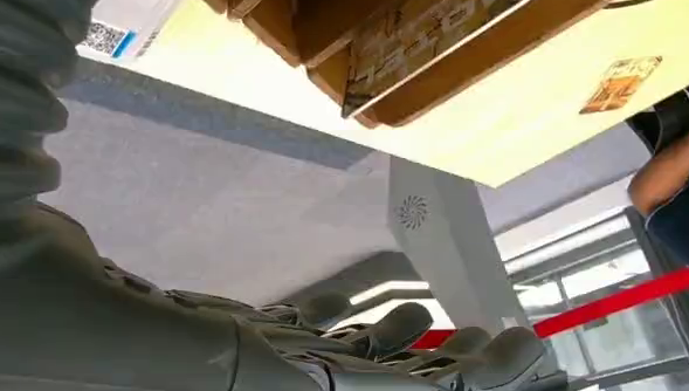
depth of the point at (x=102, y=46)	26.3 cm
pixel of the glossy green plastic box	Not in the image
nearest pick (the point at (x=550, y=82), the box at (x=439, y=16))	The box at (x=439, y=16)
